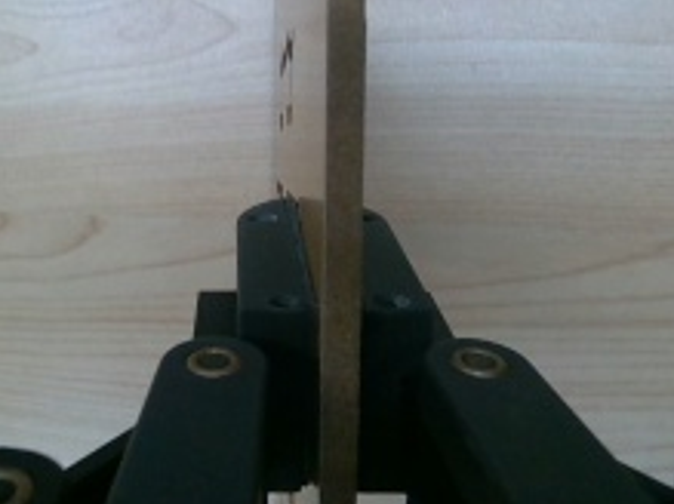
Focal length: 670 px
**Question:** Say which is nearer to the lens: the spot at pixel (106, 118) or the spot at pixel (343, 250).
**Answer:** spot at pixel (343, 250)

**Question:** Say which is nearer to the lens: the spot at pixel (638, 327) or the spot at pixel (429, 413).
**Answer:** spot at pixel (429, 413)

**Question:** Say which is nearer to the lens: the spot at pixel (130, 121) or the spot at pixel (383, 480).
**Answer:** spot at pixel (383, 480)

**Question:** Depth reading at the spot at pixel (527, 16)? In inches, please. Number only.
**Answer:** 7.6

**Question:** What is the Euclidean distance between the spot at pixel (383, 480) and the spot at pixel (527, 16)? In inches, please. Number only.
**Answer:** 6.0

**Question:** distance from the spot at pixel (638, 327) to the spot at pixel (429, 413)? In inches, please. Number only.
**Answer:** 6.0

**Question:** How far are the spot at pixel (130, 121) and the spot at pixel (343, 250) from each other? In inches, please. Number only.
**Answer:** 6.2

